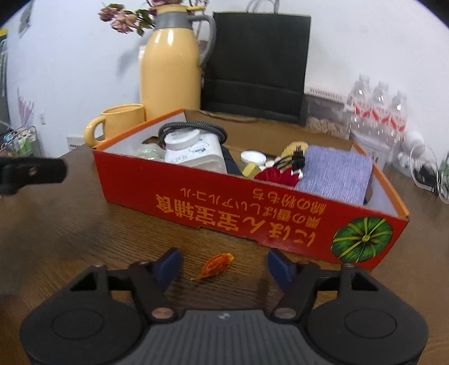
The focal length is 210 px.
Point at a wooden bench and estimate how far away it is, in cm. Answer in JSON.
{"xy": [70, 224], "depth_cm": 19.6}
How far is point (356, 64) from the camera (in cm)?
39.6
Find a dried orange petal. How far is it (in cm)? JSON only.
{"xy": [214, 265], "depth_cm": 16.2}
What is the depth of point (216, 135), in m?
0.24
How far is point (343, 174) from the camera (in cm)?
21.7
